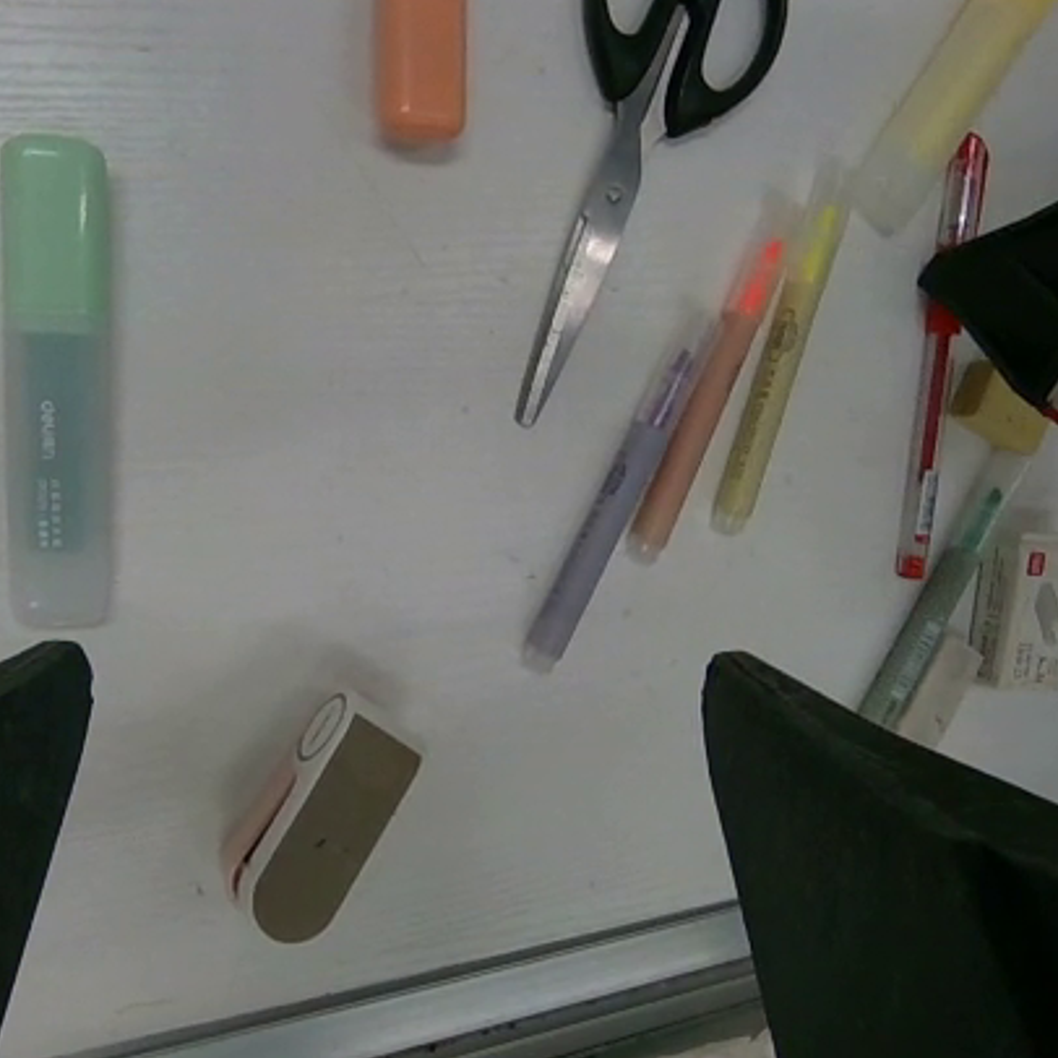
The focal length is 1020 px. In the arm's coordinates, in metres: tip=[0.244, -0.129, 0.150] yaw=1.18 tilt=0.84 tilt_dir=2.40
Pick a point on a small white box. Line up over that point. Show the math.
Small white box: pixel (1025, 592)
Spot straight below the gripper: (225, 561)
Error right in the picture ≈ 0.277 m
Error up in the picture ≈ -0.020 m
Picture right, in the arm's axes = (cos(yaw), sin(yaw)) = (cos(1.18), sin(1.18)) = (0.381, 0.925)
Picture up, in the arm's axes = (-sin(yaw), cos(yaw)) = (-0.925, 0.381)
Move = error right × picture right + error up × picture up = 0.277 × (0.381, 0.925) + (-0.020) × (-0.925, 0.381) = (0.124, 0.249) m
Target = tip + move = (0.244, -0.129) + (0.124, 0.249) = (0.368, 0.120) m
Length of the move = √(0.124² + 0.249²) = 0.278 m
Already lined up (within 0.02 m)? 0.278 ≥ 0.02, so no
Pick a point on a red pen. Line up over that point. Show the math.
Red pen: pixel (968, 175)
Spot straight below the gripper: (225, 561)
Error right in the picture ≈ 0.242 m
Error up in the picture ≈ 0.121 m
Picture right, in the arm's axes = (cos(yaw), sin(yaw)) = (cos(1.18), sin(1.18)) = (0.381, 0.925)
Picture up, in the arm's axes = (-sin(yaw), cos(yaw)) = (-0.925, 0.381)
Move = error right × picture right + error up × picture up = 0.242 × (0.381, 0.925) + 0.121 × (-0.925, 0.381) = (-0.020, 0.270) m
Target = tip + move = (0.244, -0.129) + (-0.020, 0.270) = (0.224, 0.141) m
Length of the move = √((-0.020)² + 0.270²) = 0.271 m
Already lined up (within 0.02 m)? 0.271 ≥ 0.02, so no
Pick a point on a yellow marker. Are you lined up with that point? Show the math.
Yellow marker: pixel (816, 246)
Spot straight below the gripper: (225, 561)
Error right in the picture ≈ 0.186 m
Error up in the picture ≈ 0.095 m
Picture right, in the arm's axes = (cos(yaw), sin(yaw)) = (cos(1.18), sin(1.18)) = (0.381, 0.925)
Picture up, in the arm's axes = (-sin(yaw), cos(yaw)) = (-0.925, 0.381)
Move = error right × picture right + error up × picture up = 0.186 × (0.381, 0.925) + 0.095 × (-0.925, 0.381) = (-0.017, 0.208) m
Target = tip + move = (0.244, -0.129) + (-0.017, 0.208) = (0.227, 0.079) m
Length of the move = √((-0.017)² + 0.208²) = 0.209 m
Lined up (within 0.02 m)? 0.209 ≥ 0.02, so no
